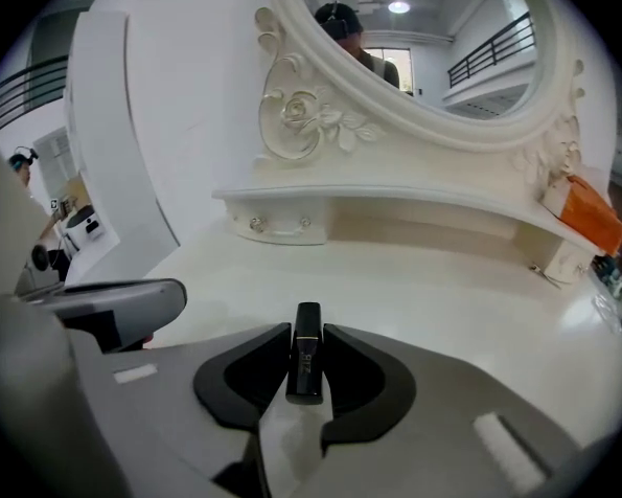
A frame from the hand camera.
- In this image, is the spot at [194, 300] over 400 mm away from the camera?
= no
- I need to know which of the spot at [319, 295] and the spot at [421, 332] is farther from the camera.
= spot at [319, 295]
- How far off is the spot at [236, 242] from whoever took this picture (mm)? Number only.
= 263
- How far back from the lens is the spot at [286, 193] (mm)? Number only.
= 174
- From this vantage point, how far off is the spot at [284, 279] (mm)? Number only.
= 184
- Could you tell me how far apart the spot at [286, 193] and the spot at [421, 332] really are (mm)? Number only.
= 196
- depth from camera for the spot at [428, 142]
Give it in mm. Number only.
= 182
